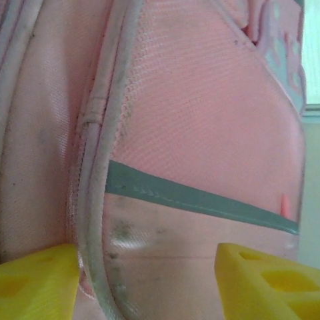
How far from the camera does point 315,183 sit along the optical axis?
0.709m

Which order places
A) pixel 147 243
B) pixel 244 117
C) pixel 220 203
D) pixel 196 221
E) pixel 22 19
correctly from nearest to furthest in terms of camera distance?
pixel 22 19, pixel 147 243, pixel 196 221, pixel 220 203, pixel 244 117

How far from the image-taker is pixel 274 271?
72mm

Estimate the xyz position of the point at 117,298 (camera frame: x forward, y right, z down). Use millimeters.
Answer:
(87, -14, 46)

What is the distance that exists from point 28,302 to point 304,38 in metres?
0.674

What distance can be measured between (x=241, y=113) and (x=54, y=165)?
4.51 inches

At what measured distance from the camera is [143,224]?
0.089 metres

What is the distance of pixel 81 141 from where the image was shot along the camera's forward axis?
77 millimetres

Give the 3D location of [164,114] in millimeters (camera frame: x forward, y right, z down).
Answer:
(99, 1, -17)

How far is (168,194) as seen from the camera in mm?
100

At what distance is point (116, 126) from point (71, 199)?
0.026 meters

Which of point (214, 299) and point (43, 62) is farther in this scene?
point (214, 299)

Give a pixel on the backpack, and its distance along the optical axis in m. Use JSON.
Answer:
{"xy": [208, 133], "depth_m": 0.128}

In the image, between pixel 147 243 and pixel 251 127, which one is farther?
pixel 251 127

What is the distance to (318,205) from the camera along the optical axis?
0.685 meters

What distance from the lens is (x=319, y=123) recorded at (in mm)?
769

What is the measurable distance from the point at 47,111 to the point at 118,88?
0.023 meters

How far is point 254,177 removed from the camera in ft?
0.556
